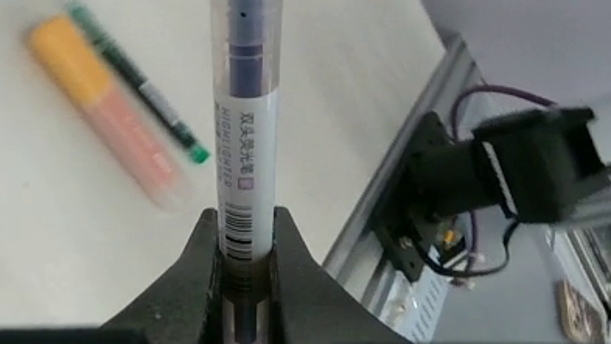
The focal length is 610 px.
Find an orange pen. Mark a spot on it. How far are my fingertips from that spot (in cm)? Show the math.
Where the fingertips would meet: at (246, 221), depth ≈ 14.9 cm
Orange pen: at (69, 59), depth ≈ 29.6 cm
Ahead = object depth - fingertip depth = 29.6 - 14.9 = 14.7 cm
Right of the fingertips ≈ -8.7 cm
Down from the fingertips ≈ -6.0 cm
Distance = √(ahead² + right² + down²) = √(14.7² + (-8.7)² + (-6.0)²) = 18.1 cm
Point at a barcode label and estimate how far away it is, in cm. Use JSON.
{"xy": [246, 119], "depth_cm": 9.0}
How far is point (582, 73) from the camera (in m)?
0.748
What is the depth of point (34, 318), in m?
0.262
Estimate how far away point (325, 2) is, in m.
0.541
